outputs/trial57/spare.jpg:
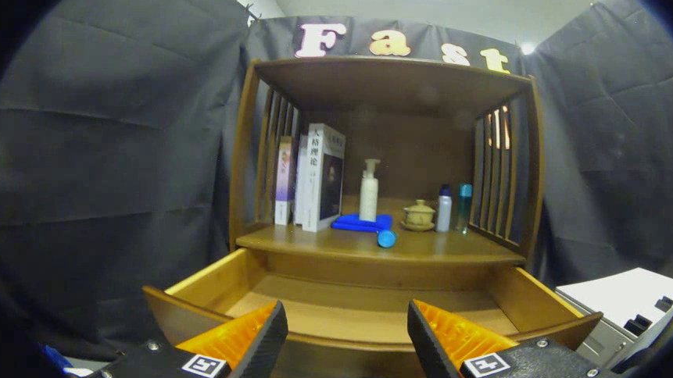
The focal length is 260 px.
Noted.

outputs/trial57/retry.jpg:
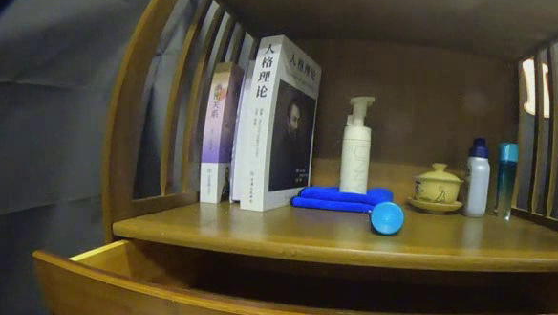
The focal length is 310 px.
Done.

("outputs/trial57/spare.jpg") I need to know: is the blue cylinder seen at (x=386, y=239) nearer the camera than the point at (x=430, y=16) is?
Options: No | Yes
Yes
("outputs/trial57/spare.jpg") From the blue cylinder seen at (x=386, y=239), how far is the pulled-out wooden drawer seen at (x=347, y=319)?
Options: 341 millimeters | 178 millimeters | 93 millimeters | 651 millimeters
178 millimeters
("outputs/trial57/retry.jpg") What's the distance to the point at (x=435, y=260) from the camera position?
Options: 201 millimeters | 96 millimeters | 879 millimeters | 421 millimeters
201 millimeters
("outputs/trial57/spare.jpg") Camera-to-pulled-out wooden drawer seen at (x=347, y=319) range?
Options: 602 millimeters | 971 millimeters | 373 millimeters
373 millimeters
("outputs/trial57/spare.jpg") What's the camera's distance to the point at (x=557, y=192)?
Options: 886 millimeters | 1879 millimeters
886 millimeters
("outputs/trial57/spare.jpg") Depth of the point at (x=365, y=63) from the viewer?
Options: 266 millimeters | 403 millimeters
403 millimeters
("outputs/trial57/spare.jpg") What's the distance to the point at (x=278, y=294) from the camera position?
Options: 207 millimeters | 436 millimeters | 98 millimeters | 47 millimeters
436 millimeters
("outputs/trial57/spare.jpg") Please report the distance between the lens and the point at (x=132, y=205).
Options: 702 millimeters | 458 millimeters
702 millimeters
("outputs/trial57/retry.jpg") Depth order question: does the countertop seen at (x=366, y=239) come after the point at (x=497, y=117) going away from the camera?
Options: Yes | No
No
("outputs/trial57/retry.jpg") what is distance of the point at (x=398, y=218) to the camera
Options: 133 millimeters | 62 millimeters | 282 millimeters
282 millimeters
